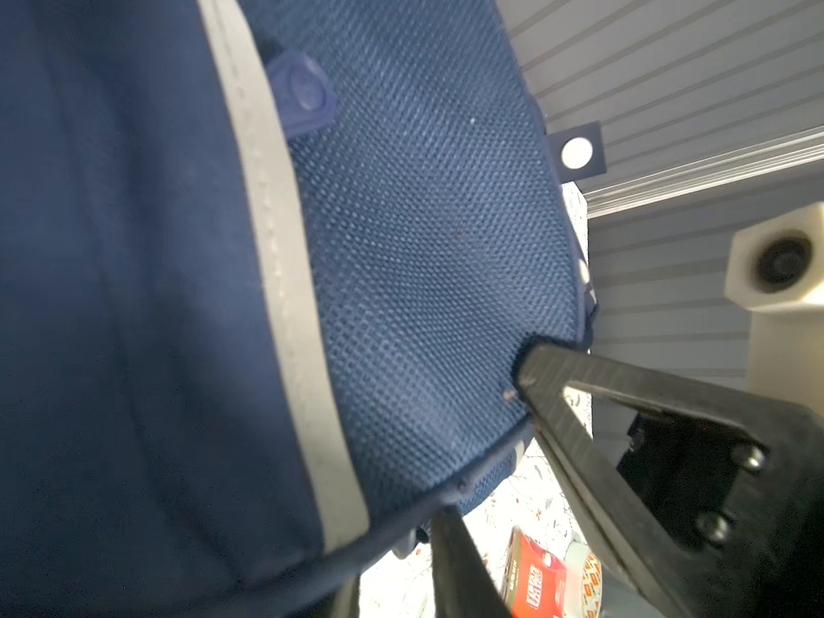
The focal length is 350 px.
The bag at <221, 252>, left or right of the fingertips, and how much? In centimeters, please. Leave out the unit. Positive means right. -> -2.5
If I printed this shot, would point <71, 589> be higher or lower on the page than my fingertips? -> lower
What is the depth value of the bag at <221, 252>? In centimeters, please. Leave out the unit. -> 5.1
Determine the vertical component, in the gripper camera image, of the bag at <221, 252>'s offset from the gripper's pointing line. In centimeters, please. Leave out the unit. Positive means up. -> +7.2
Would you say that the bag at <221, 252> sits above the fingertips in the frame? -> yes
